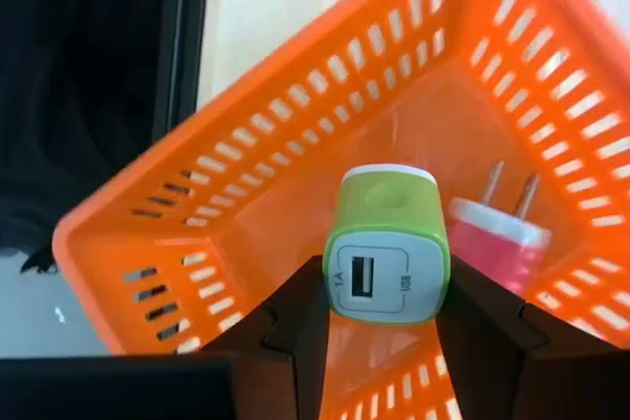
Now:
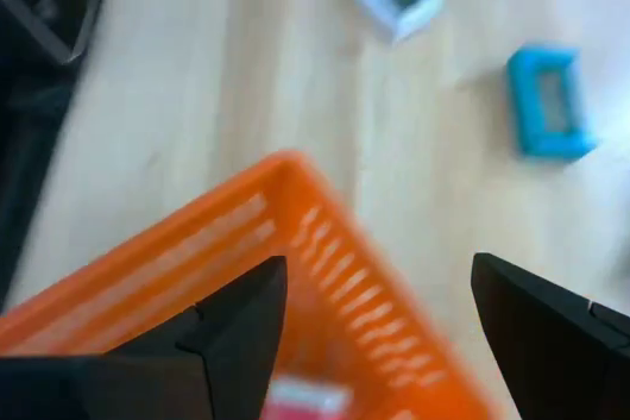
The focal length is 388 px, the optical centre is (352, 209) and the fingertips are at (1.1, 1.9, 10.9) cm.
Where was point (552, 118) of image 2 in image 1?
out of view
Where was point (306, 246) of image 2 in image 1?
[492, 55]
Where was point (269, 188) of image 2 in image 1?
out of view
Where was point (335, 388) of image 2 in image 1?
[532, 226]
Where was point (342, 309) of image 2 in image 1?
[536, 135]
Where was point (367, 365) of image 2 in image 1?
[563, 202]
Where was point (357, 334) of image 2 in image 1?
[553, 165]
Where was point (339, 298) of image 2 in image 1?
[531, 120]
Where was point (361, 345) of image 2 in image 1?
[558, 178]
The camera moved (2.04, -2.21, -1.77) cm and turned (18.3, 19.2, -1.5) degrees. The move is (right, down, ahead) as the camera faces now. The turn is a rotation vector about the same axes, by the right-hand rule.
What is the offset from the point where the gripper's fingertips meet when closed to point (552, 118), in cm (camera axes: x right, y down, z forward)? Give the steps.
Match in image 1: out of view, so can't triangulate
Depth ≈ 21.2 cm
Right of the camera ≈ 11.1 cm
Down from the camera ≈ -5.1 cm
From the fingertips = (right, down, depth) - fingertips = (11.1, -5.1, 21.2) - (1.1, 1.9, 10.9) = (10.0, -7.0, 10.3) cm
Between the fingers? no
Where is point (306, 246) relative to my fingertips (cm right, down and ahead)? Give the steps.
Match in image 1: (492, 55)
Lens distortion: small
With the camera's turn undone = (492, 55) rotated by (-18.3, -19.2, 1.5) degrees = (353, 194)
Parallax in y = 194 - 246 = -52 px
Pixels from centre = 194 - 209 = -15 px
Depth = (focal length × move down - pixels from centre × move ahead) / parallax = (388 × (-2.21) - (-15) × (-1.77)) / (-52) = (-857.48 - 26.55) / (-52) = -884.03 / (-52) = 17.0 cm
Right of the camera = (x - centre x) × depth / focal length = (306 - 352) × 17.0 / 388 = -2.0 cm
Down from the camera = (y - centre y) × depth / focal length = (246 - 209) × 17.0 / 388 = 1.6 cm
From the fingertips = (right, down, depth) - fingertips = (-2.0, 1.6, 17.0) - (1.1, 1.9, 10.9) = (-3.1, -0.3, 6.1) cm
Between the fingers? no
